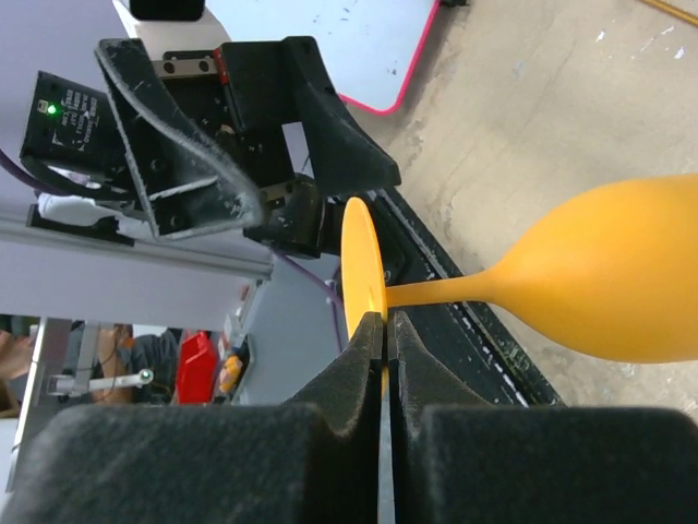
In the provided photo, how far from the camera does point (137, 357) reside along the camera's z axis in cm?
161.8

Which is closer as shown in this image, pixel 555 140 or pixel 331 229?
pixel 555 140

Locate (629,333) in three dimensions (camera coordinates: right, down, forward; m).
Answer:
(0.102, 0.026, 0.163)

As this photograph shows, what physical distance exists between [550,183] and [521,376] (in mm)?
155

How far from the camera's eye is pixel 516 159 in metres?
0.405

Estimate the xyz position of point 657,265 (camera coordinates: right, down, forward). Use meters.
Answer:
(0.109, 0.001, 0.157)

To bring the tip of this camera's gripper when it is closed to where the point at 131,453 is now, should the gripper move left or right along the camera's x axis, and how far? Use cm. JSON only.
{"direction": "left", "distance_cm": 2.6}

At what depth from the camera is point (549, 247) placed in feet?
0.562

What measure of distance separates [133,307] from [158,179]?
2.915 feet

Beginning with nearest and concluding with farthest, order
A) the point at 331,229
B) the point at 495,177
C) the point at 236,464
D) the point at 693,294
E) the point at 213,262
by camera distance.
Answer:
the point at 236,464
the point at 693,294
the point at 495,177
the point at 331,229
the point at 213,262

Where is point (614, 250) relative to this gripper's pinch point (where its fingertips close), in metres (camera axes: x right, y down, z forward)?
(0.083, -0.022, 0.012)

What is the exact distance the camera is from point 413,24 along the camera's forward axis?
527 mm

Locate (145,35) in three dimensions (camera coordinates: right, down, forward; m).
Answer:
(-0.111, -0.124, 0.271)

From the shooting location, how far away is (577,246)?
16.6 cm

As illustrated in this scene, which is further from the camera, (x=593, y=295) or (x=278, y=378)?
(x=278, y=378)

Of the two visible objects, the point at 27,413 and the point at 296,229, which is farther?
the point at 27,413

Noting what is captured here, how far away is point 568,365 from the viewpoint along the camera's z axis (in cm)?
32.7

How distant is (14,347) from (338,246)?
1672 millimetres

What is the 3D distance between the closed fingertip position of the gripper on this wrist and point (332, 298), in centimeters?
51.9

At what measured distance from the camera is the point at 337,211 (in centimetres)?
56.1

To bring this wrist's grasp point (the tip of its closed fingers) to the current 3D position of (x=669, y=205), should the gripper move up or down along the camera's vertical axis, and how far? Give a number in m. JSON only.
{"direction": "up", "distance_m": 0.039}

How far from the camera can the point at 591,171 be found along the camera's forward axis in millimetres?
335

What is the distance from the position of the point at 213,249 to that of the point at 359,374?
856 millimetres

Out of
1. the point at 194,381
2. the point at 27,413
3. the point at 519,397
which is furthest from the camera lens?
the point at 194,381

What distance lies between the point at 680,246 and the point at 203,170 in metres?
0.205

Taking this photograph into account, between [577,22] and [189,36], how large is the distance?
0.974 feet

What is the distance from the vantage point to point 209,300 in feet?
3.639
